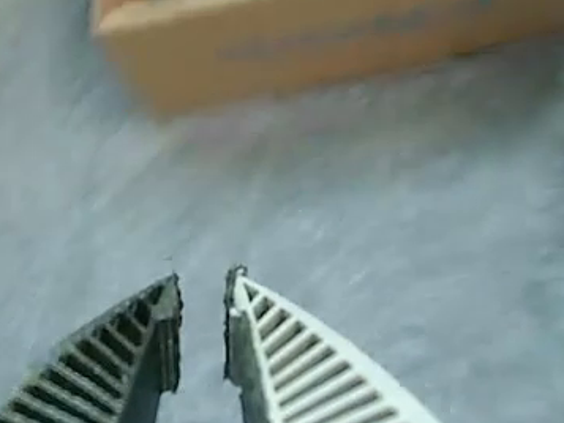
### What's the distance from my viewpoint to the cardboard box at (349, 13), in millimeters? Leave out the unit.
218

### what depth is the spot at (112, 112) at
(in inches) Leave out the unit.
10.4

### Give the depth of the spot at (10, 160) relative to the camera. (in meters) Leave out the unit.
0.266

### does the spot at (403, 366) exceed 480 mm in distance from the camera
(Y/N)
N

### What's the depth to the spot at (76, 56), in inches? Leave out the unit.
11.0

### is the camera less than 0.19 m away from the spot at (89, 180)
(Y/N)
N

